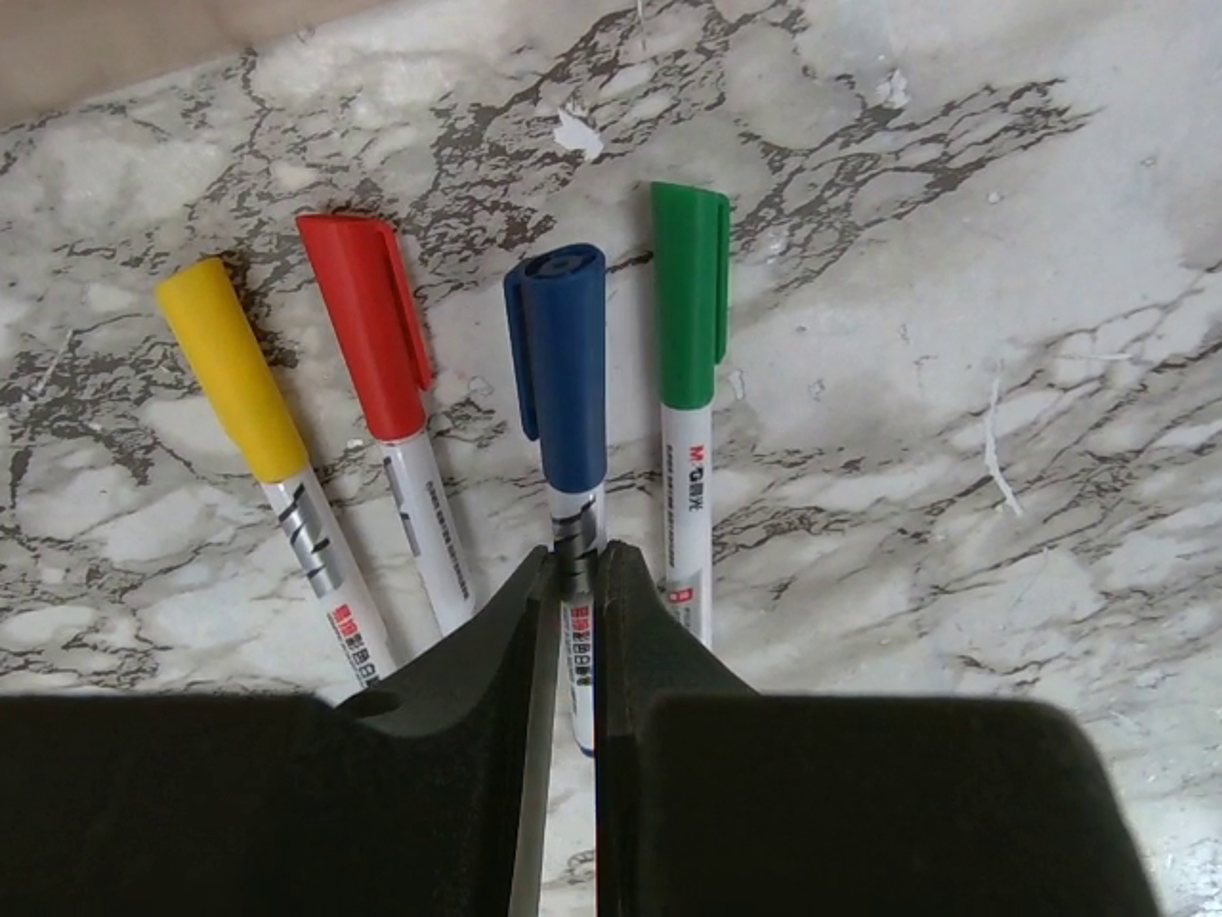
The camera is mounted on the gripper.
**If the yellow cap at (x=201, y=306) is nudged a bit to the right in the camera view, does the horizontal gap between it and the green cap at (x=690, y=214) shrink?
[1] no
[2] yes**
2

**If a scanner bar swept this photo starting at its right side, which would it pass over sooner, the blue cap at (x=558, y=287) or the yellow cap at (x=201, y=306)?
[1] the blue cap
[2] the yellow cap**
1

